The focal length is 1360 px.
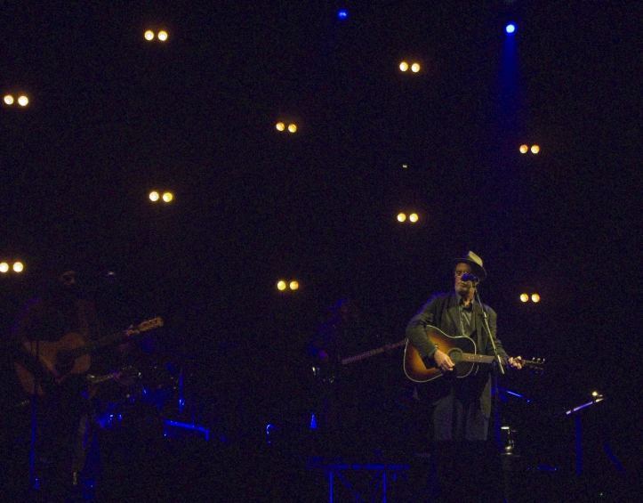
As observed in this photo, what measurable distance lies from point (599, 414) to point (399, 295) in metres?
2.77

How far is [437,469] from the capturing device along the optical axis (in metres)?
10.4

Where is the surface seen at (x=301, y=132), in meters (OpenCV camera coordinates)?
(-0.24, -1.38, 15.79)

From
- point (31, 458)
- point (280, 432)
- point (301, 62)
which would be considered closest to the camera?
point (31, 458)

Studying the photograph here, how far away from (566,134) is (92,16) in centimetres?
597

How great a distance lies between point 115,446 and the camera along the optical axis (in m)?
12.7

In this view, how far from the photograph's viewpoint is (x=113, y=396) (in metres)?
13.8

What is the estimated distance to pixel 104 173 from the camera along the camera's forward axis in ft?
46.6

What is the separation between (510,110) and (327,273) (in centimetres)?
304

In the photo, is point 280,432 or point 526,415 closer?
point 280,432

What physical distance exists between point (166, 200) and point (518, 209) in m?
4.49

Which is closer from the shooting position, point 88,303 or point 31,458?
point 31,458

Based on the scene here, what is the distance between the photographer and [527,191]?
16547 mm

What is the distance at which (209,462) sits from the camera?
9375mm

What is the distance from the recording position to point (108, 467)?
31.2 feet

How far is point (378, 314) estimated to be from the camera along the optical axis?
55.1 ft

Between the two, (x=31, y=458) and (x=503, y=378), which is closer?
(x=31, y=458)

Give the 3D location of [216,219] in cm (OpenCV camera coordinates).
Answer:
(-117, -36, 1516)

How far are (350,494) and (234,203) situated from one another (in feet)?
13.3

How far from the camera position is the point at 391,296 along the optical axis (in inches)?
653

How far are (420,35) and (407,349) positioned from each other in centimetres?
522

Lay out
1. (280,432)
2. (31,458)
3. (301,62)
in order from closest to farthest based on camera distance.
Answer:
(31,458), (280,432), (301,62)

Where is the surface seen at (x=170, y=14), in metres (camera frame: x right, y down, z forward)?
(-1.63, -2.54, 14.63)
